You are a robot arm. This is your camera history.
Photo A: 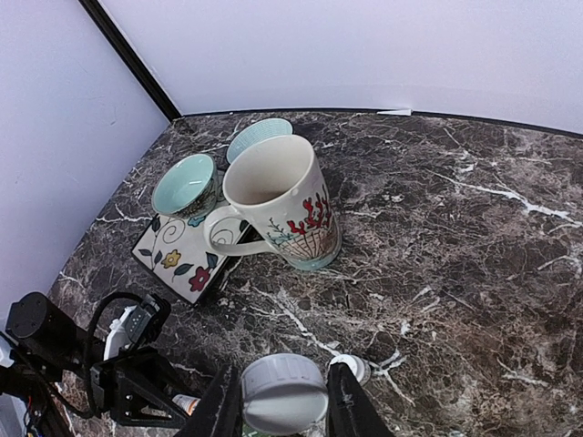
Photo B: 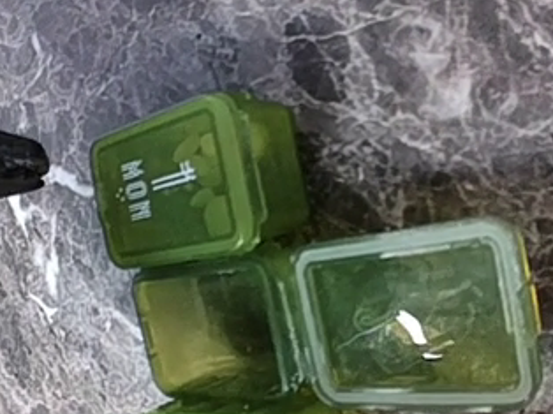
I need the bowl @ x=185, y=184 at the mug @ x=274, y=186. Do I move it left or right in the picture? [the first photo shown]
right
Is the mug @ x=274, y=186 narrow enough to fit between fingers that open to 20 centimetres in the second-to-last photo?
yes
